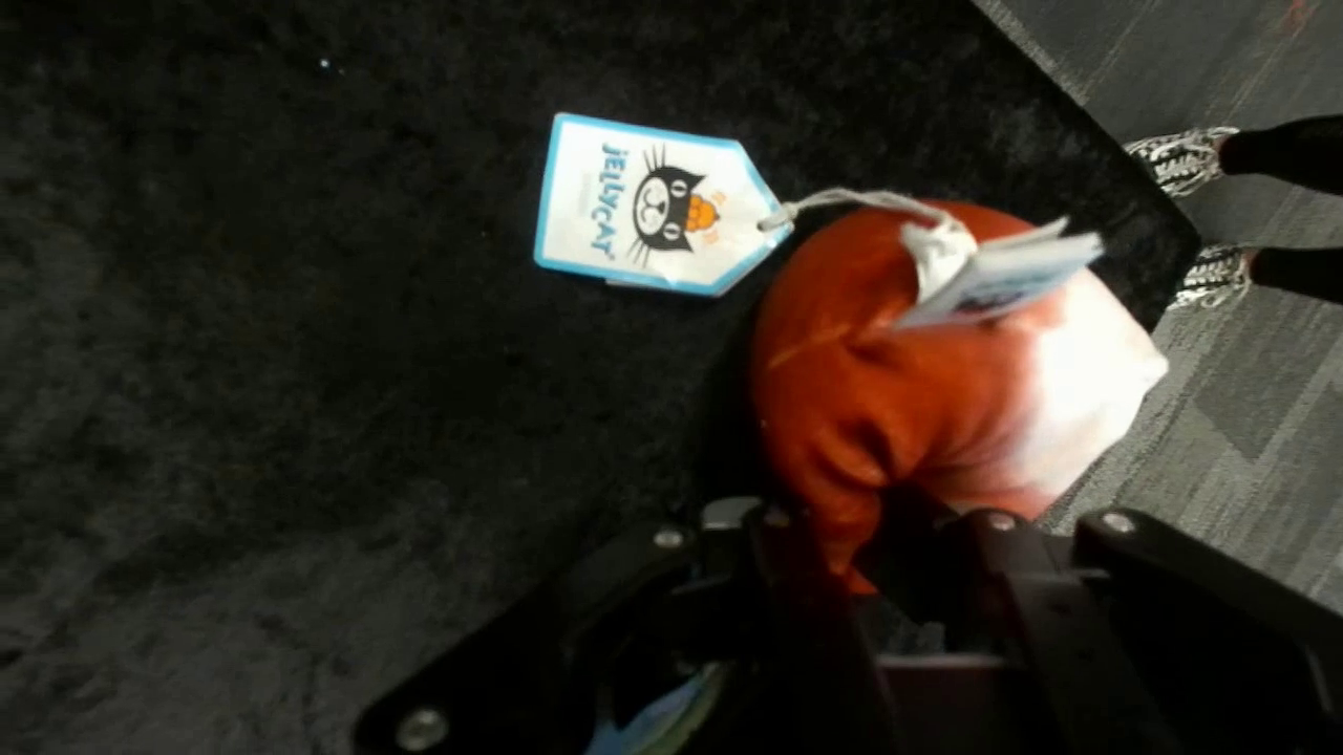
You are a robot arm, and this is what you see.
### Please estimate the real-world length of the paper tag at 655,195, taking its longest visible dimension. In cm, please.
5.9 centimetres

### Give your best guess for how wide the paper tag at 655,195 is. In cm, please.
3.5 centimetres

